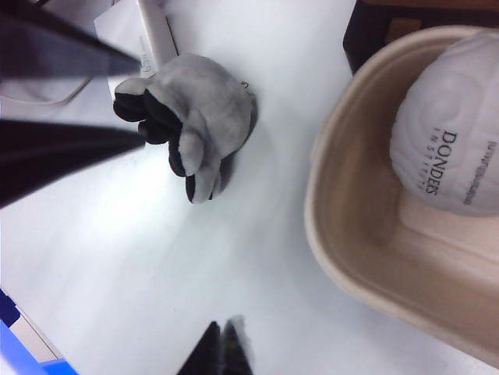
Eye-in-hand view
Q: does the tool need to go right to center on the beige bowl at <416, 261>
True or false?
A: True.
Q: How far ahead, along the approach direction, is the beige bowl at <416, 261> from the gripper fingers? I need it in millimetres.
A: Approximately 69 mm.
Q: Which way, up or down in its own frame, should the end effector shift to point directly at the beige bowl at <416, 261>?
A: Down.
